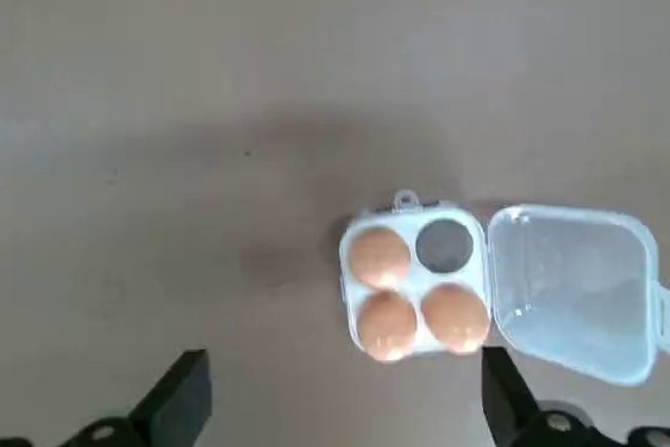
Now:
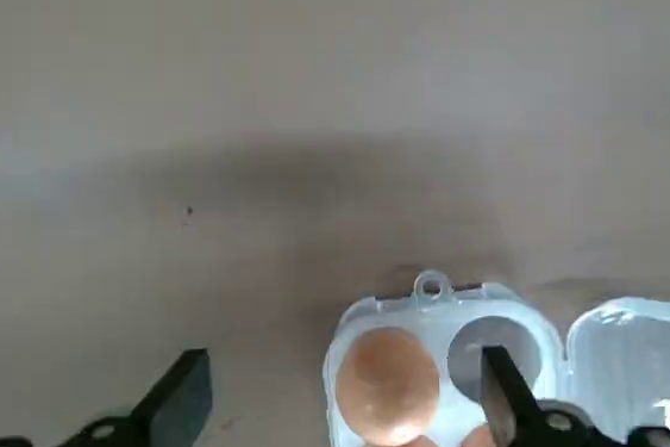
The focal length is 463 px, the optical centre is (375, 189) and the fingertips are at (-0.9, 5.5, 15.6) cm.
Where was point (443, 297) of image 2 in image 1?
[413, 206]
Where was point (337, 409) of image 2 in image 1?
[348, 276]
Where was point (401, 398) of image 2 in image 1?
[387, 264]
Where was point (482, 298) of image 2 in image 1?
[438, 207]
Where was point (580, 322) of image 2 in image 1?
[495, 218]
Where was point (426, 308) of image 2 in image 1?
[402, 212]
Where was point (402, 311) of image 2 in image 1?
[388, 214]
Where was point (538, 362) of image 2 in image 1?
[471, 247]
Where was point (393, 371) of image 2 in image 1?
[382, 249]
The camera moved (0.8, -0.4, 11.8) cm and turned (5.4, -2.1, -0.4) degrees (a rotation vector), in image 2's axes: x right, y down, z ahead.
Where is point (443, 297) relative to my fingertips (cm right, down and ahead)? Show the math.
In image 1: (413, 206)
Lens distortion: small
Without the rotation = (413, 206) rotated by (-5.4, 2.1, 0.4) degrees = (430, 250)
Disparity in y = 250 - 297 = -47 px
Pixels from centre = 250 - 189 = 61 px
Depth = (focal length × move down - pixels from centre × move ahead) / disparity = (463 × (-0.4) - 61 × 11.8) / (-47) = (-185.2 - 719.8) / (-47) = -905 / (-47) = 19.3 cm
Right of the camera = (x - centre x) × depth / focal length = (443 - 375) × 19.3 / 463 = 2.8 cm
Down from the camera = (y - centre y) × depth / focal length = (297 - 189) × 19.3 / 463 = 4.5 cm
Offset = (right, down, depth) - fingertips = (2.8, 4.5, 19.3) - (-0.9, 5.5, 15.6) = (3.7, -1.0, 3.7) cm
Between the fingers? no
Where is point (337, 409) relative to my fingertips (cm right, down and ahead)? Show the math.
In image 1: (348, 276)
Lens distortion: small
Without the rotation = (348, 276) rotated by (-5.4, 2.1, 0.4) degrees = (364, 322)
Disparity in y = 322 - 409 = -87 px
Pixels from centre = 322 - 189 = 133 px
Depth = (focal length × move down - pixels from centre × move ahead) / disparity = (463 × (-0.4) - 133 × 11.8) / (-87) = (-185.2 - 1569.4) / (-87) = -1754.6 / (-87) = 20.2 cm
Right of the camera = (x - centre x) × depth / focal length = (337 - 375) × 20.2 / 463 = -1.7 cm
Down from the camera = (y - centre y) × depth / focal length = (409 - 189) × 20.2 / 463 = 9.6 cm
Offset = (right, down, depth) - fingertips = (-1.7, 9.6, 20.2) - (-0.9, 5.5, 15.6) = (-0.8, 4.1, 4.6) cm
Between the fingers? no
